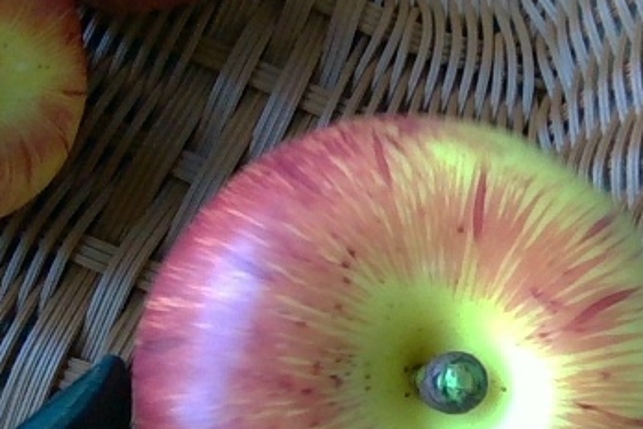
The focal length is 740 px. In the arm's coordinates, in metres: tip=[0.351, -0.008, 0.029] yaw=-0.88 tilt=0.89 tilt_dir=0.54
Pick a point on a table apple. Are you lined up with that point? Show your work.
Table apple: pixel (418, 363)
Spot straight below the gripper: (401, 381)
Error right in the picture ≈ -0.003 m
Error up in the picture ≈ -0.001 m
Picture right, in the arm's axes = (cos(yaw), sin(yaw)) = (cos(-0.88), sin(-0.88)) = (0.637, -0.771)
Picture up, in the arm's axes = (-sin(yaw), cos(yaw)) = (0.771, 0.637)
Move = error right * picture right + error up * picture up = -0.003 * (0.637, -0.771) + (-0.001) * (0.771, 0.637) = (-0.003, 0.002) m
New position = tip + move = (0.351, -0.008) + (-0.003, 0.002) = (0.348, -0.006) m
Distance to move = sqrt((-0.003)^2 + 0.002^2) = 0.004 m
Lined up (within 0.02 m)? 0.004 < 0.02, so yes
